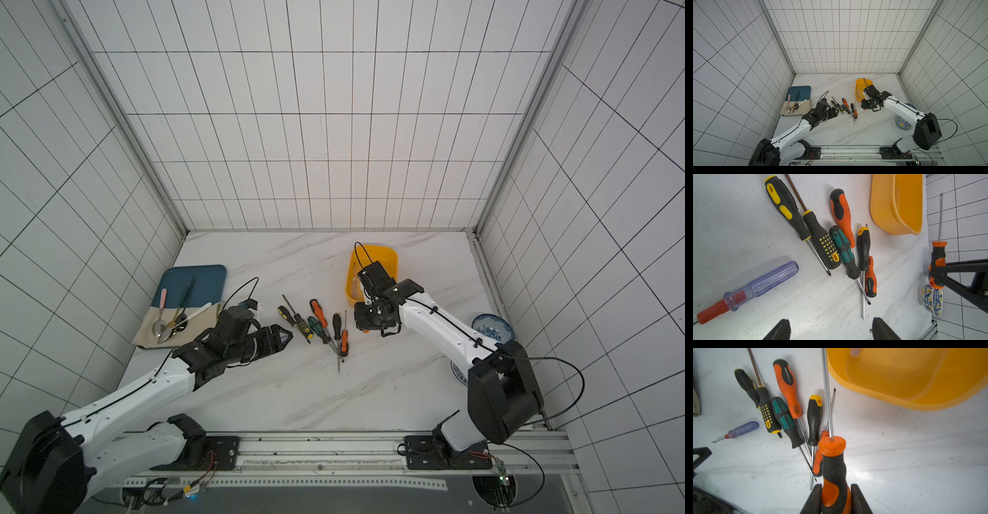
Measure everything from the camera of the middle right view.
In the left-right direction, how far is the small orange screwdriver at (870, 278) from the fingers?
9 centimetres right
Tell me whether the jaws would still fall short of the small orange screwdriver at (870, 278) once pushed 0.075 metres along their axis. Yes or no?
yes
